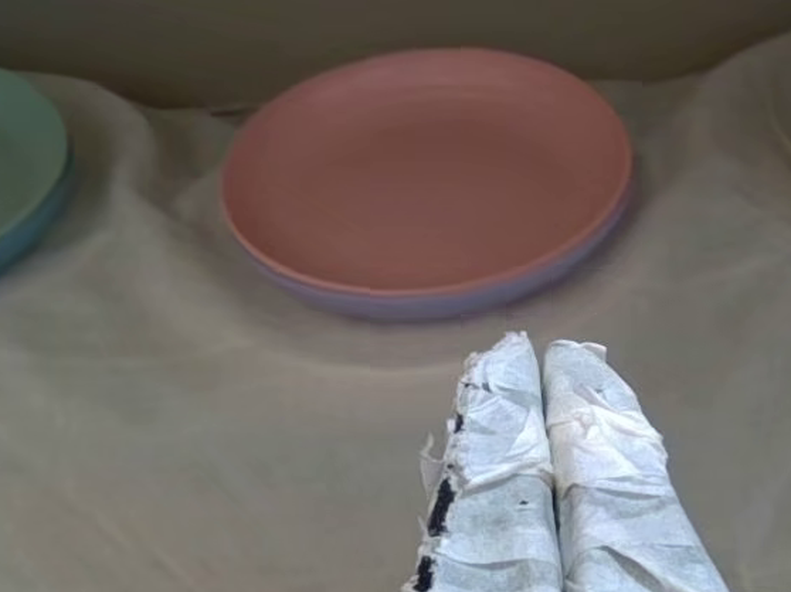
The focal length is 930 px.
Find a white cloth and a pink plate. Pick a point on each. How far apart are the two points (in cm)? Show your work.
White cloth: at (60, 475), depth ≈ 40.6 cm
Pink plate: at (425, 173), depth ≈ 47.0 cm
Offset in the image plane ≈ 21.9 cm
Depth offset = 47.0 - 40.6 = 6.4 cm
Total distance = sqrt(offset in the image plane^2 + depth offset^2) = sqrt(21.9^2 + 6.4^2) = 22.8 cm
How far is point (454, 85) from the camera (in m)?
0.50
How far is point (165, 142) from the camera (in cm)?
53.7
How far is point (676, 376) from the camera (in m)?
0.38
